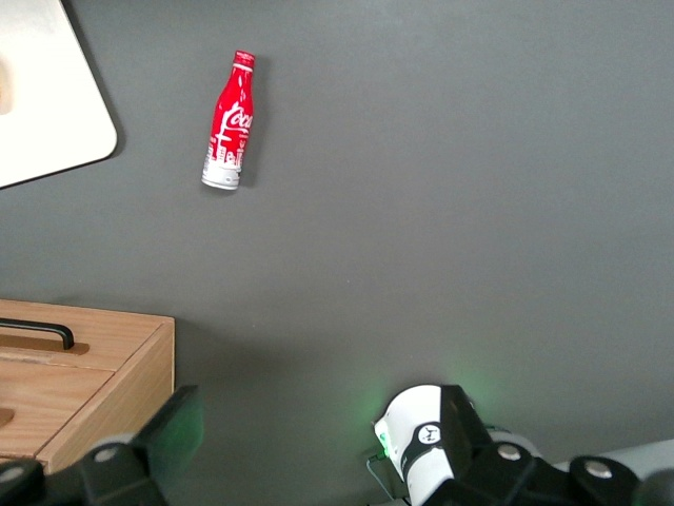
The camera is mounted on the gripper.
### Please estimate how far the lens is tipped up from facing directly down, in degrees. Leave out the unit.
15

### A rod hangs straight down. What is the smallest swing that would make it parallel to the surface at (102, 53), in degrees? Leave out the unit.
90

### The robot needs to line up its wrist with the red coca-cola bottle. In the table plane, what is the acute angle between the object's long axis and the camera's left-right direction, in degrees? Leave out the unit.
75

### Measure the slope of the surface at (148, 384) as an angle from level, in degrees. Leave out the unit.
89

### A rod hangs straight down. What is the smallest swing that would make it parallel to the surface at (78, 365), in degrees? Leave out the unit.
1

